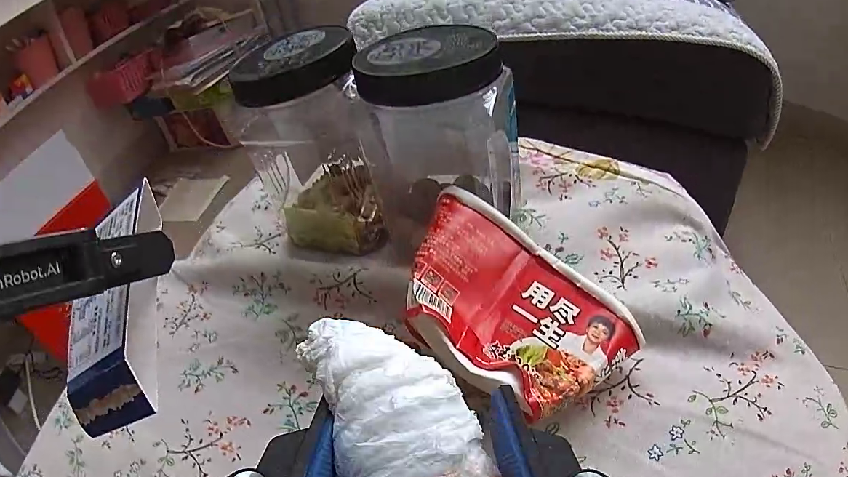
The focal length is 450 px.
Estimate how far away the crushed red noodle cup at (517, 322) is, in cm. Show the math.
True size: about 12.0 cm
Edge pixels: (419, 249), (597, 382)
Apparent size = sqrt((597 - 419)^2 + (382 - 249)^2) = 222 px
Distance from the camera = focal length * true size / apparent size = 450 * 12.0 / 222 = 24.3 cm
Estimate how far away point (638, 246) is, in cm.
31.5
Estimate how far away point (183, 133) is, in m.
1.167
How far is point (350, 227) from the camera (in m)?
0.344
